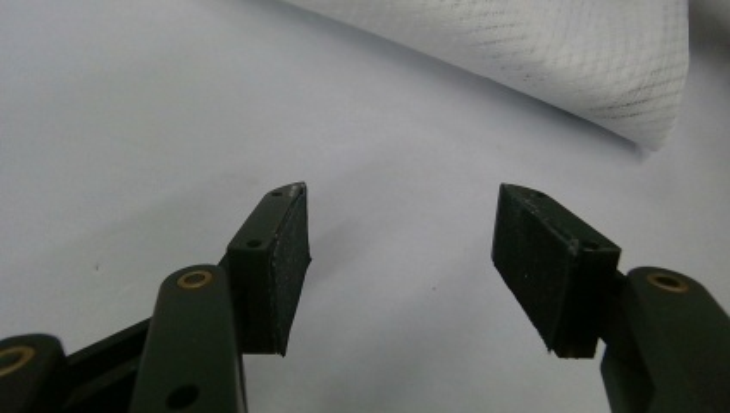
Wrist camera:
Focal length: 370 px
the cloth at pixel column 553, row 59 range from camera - 16.2cm.
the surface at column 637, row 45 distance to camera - 16.5cm.
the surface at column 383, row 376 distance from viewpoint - 12.9cm.
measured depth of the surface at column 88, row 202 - 12.5cm.
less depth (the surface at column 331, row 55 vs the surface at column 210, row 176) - The surface at column 210, row 176.
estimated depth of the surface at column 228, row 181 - 13.9cm.
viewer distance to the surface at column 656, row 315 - 6.0cm.
